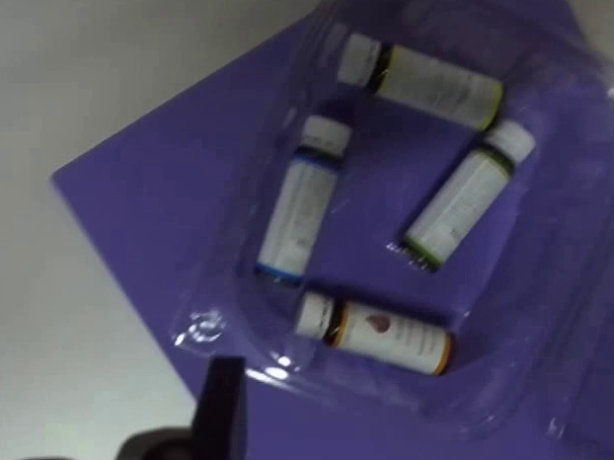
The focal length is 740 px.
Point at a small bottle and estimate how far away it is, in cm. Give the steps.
Position in the image: (357, 328)
Edges: (299, 312), (449, 355)
Span in pixels = √((449 − 299)² + (355 − 312)²) = 156 px
Real span ≈ 7.7 cm
Distance = focal length × real span ÷ span in pixels = 740 × 7.7 ÷ 156 = 36.5 cm
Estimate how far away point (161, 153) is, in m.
0.360
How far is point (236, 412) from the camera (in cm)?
13.3
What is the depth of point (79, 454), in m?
0.378
